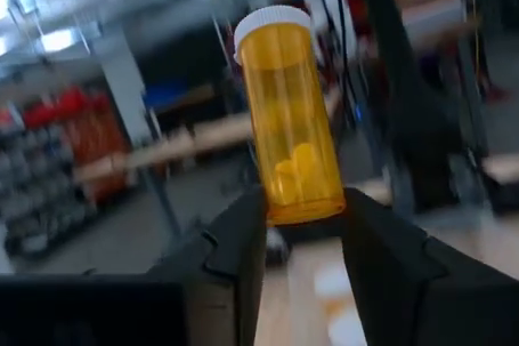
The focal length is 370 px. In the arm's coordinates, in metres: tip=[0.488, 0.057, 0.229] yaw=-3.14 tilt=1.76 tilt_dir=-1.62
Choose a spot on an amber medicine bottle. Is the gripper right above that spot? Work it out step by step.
Amber medicine bottle: at (288, 119)
Going straight down, the gripper lands at: (310, 207)
Error right in the picture ~ 0.000 m
Error up in the picture ~ -0.002 m
Picture right, in the arm's axes = (cos(yaw), sin(yaw)) = (cos(-3.14), sin(-3.14)) = (-1.000, -0.002)
Picture up, in the arm's axes = (-sin(yaw), cos(yaw)) = (0.002, -1.000)
Move = error right * picture right + error up * picture up = 0.000 * (-1.000, -0.002) + (-0.002) * (0.002, -1.000) = (0.000, 0.002) m
Target = tip + move = (0.488, 0.057) + (0.000, 0.002) = (0.488, 0.059) m
Distance to move = sqrt(0.000**2 + 0.002**2) = 0.002 m
Lined up (within 0.02 m)? 0.002 < 0.02, so yes
